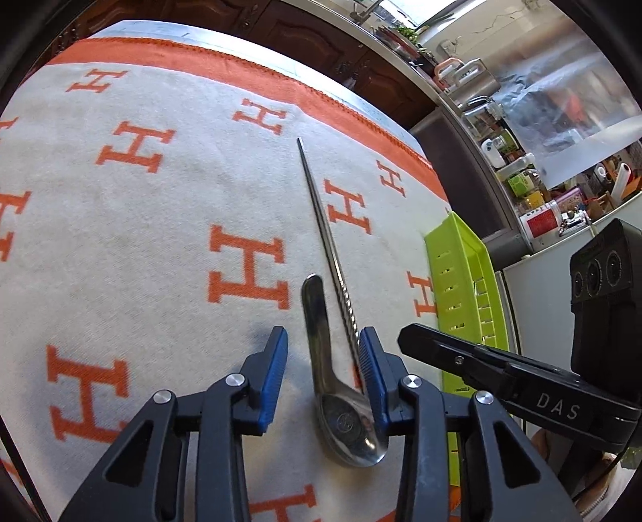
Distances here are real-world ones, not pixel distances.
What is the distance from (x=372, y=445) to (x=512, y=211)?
0.686 m

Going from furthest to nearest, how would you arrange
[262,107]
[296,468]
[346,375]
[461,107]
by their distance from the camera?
[461,107] → [262,107] → [346,375] → [296,468]

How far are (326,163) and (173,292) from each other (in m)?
0.172

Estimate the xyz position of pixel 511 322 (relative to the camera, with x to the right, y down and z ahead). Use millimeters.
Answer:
(523, 136, 512)

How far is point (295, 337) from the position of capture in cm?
13.2

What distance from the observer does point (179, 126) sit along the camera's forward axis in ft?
0.433

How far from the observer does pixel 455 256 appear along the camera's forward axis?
226 millimetres

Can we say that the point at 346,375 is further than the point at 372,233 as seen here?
No

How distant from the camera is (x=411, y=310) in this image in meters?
0.204

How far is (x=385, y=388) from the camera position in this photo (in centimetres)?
7.5

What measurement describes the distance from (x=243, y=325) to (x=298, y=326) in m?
0.032

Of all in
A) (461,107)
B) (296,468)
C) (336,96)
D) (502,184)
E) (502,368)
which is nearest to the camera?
(502,368)

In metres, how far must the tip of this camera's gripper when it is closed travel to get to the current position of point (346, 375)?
0.035

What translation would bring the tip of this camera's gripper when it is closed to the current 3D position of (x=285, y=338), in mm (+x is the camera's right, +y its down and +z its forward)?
(-16, -4, -18)

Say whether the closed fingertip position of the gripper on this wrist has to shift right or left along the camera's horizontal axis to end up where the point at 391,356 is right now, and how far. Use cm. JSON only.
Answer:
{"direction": "right", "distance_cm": 3.0}

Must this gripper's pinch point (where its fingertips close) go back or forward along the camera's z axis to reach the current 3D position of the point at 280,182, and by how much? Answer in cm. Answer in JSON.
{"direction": "forward", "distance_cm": 3.7}

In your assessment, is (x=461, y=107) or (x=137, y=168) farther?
(x=461, y=107)

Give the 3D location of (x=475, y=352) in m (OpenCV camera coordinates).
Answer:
(0.076, 0.039, 0.098)

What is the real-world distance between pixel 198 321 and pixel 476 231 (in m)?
0.751

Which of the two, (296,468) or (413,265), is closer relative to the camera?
(296,468)

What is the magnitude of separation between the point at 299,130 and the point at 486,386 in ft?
0.792

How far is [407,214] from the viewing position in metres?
0.265

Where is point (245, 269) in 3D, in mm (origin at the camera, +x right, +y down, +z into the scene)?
(-40, -2, 129)

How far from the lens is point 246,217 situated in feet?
0.463

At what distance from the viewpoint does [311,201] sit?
179mm

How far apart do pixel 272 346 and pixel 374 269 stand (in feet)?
0.386

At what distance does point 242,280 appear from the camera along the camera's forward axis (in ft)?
0.413
